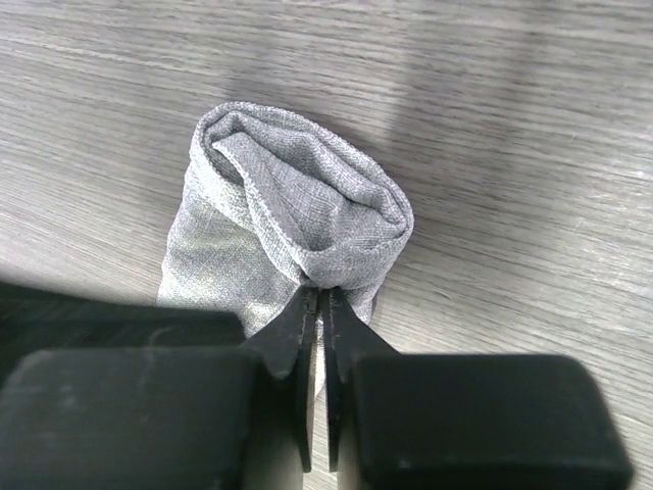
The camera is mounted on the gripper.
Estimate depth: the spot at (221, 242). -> ~15.2 centimeters
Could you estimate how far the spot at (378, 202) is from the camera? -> ~12.5 centimeters
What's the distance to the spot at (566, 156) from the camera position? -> ~10.7 centimeters
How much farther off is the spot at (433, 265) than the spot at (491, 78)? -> ~3.1 centimeters
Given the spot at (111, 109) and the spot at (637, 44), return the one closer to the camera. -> the spot at (637, 44)
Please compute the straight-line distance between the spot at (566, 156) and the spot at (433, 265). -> ~5.2 centimeters
